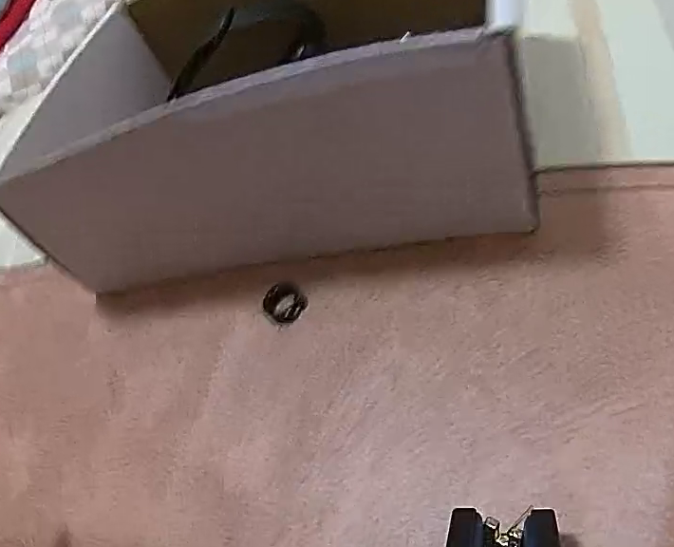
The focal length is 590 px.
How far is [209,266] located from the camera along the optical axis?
0.21 metres

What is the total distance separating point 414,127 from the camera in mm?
144

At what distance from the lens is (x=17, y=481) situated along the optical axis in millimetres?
197

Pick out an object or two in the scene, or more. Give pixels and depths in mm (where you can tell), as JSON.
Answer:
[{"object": "box", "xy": [279, 208], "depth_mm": 177}, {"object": "tiny metal earring", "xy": [507, 536]}]

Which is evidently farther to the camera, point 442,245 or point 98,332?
point 98,332

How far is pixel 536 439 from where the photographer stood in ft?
0.43

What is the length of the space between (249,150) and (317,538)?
0.10m

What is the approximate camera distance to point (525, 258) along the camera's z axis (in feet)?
0.54

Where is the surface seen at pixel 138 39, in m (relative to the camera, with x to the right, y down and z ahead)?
(-0.103, -0.115, 0.261)

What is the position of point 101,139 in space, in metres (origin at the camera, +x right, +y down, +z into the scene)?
(-0.071, -0.040, 0.159)

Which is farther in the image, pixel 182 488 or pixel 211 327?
pixel 211 327

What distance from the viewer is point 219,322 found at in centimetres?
19.6

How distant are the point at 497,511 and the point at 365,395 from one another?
4.9 centimetres

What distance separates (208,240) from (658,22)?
0.675 ft

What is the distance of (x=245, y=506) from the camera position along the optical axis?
0.15 meters

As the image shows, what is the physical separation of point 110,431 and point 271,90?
0.12 metres

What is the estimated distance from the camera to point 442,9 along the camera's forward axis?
0.23m

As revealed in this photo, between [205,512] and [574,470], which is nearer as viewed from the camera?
[574,470]
